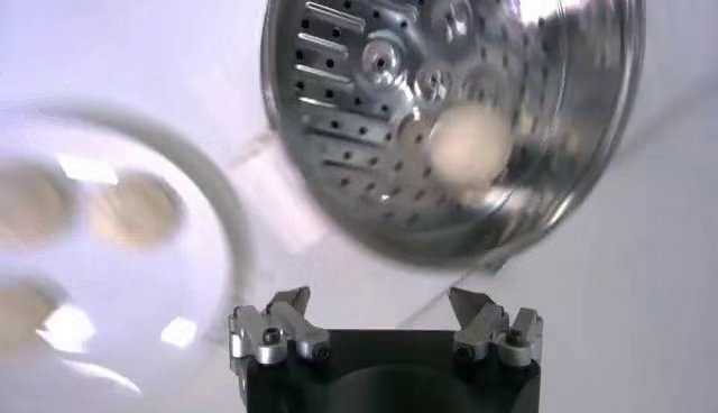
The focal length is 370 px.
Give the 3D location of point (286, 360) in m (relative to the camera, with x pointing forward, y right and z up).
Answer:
(0.145, -0.030, -0.060)

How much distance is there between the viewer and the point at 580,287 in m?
0.428

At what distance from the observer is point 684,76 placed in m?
0.512

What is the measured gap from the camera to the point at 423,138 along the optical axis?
1.138ft

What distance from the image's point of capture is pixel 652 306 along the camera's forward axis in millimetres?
362

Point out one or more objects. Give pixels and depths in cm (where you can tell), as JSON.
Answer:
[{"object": "baozi", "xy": [470, 144]}, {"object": "steamer", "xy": [338, 102], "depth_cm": 31.9}]

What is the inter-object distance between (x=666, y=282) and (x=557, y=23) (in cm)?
27.8

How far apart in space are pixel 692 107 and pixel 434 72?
1.274 feet

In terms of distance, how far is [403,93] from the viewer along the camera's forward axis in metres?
0.334

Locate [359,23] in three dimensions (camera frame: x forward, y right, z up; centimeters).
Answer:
(31.3, -0.3, 15.8)

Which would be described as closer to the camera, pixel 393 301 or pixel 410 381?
pixel 410 381

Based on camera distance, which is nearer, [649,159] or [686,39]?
[649,159]

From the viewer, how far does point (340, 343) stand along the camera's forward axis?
0.157m

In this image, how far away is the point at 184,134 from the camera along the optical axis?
333 mm

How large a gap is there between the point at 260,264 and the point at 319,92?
0.183m

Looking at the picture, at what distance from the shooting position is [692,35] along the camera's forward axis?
537mm

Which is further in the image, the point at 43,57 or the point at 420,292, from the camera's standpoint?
the point at 420,292

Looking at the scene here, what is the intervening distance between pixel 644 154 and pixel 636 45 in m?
0.248
